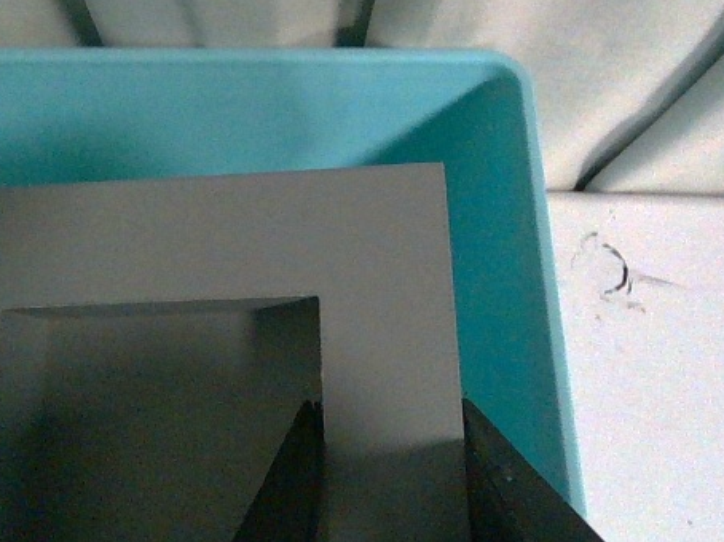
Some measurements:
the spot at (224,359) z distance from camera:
10 centimetres
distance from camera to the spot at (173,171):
23 centimetres
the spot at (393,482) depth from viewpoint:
8 centimetres
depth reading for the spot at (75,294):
9 centimetres
